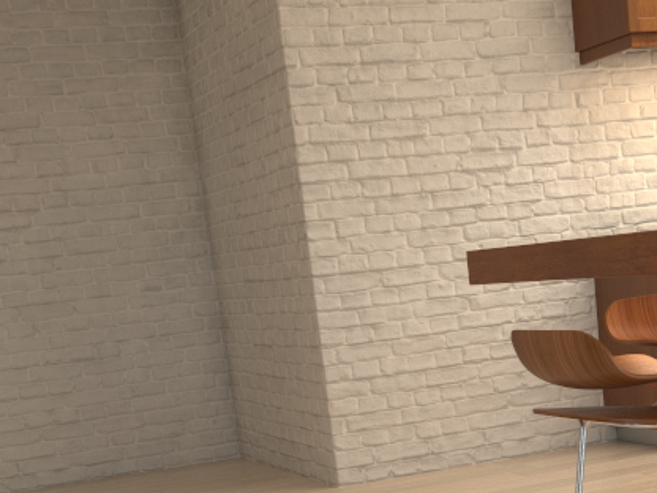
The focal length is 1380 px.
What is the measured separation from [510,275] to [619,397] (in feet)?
11.4

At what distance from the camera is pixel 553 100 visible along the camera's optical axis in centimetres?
630

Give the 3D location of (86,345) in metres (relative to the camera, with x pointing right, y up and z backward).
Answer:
(-1.21, -0.50, -7.13)

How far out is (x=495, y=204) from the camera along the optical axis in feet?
20.3

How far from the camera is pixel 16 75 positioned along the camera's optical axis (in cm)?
711

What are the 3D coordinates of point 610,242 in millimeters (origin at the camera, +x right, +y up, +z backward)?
(500, 11, -2498)

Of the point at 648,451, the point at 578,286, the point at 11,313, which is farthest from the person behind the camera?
the point at 11,313

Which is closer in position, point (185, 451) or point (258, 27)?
point (258, 27)

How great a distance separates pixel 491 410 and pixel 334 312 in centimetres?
85

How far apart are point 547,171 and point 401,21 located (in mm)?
883

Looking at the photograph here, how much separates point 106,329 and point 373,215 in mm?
1832

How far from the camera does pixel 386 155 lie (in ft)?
19.8

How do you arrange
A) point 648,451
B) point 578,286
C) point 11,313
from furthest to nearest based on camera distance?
point 11,313 → point 578,286 → point 648,451

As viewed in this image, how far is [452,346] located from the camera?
6087mm

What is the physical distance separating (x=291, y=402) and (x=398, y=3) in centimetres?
175

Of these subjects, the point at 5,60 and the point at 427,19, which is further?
the point at 5,60

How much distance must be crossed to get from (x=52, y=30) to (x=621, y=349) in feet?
10.2

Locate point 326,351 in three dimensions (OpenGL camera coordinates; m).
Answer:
(-0.01, -0.43, -5.90)

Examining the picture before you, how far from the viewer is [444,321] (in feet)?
19.9

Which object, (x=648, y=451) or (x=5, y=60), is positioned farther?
(x=5, y=60)

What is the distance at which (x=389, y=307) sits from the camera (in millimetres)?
6001

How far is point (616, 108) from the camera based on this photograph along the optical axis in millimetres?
6403

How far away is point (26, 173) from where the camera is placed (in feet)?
23.3
